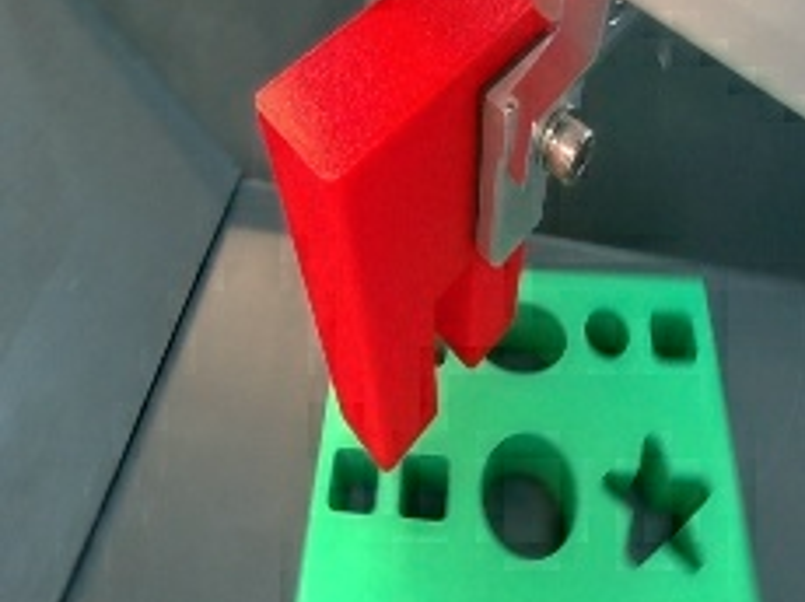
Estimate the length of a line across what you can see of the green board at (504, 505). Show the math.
Real span ≈ 22.9 cm
Opposite edges: (313, 505), (740, 505)
Span in the image = 740 − 313 = 427 px
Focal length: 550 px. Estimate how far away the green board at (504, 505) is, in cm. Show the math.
Depth = focal length × real span / span in the image = 550 × 22.9 / 427 = 29.5 cm
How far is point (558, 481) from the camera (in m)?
0.324
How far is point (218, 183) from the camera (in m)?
0.450
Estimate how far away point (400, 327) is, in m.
0.143
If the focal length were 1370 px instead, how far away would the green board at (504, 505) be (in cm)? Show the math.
Depth = focal length × real span / span in the image = 1370 × 22.9 / 427 = 73.5 cm
